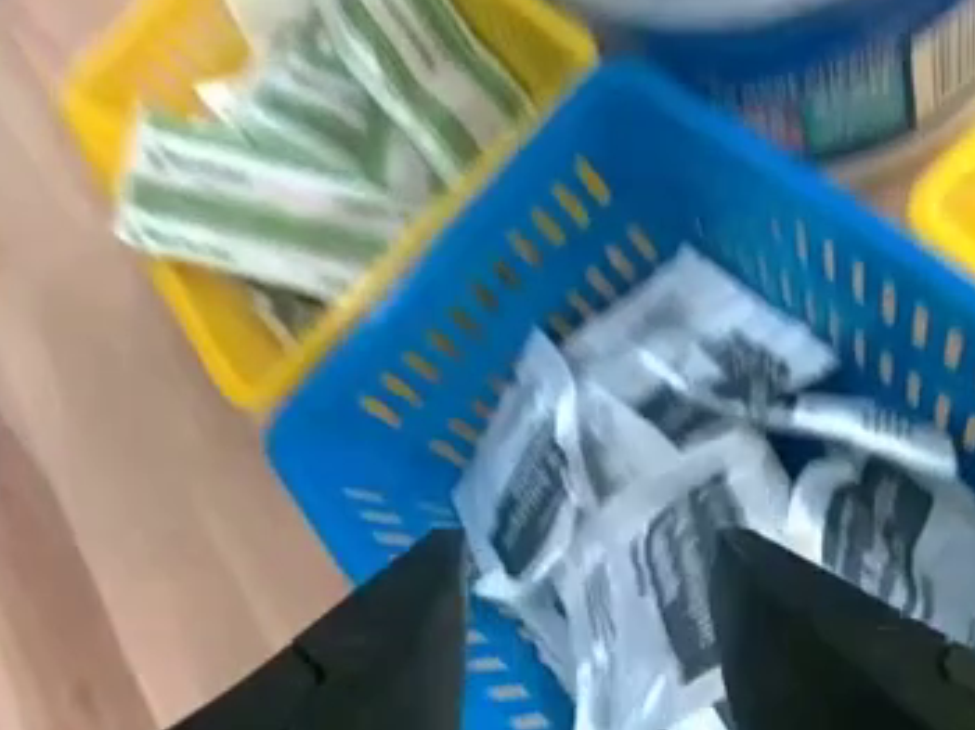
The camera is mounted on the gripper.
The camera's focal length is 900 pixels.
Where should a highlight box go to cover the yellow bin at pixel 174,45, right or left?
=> Left
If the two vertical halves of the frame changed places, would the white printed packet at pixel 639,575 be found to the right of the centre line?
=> No
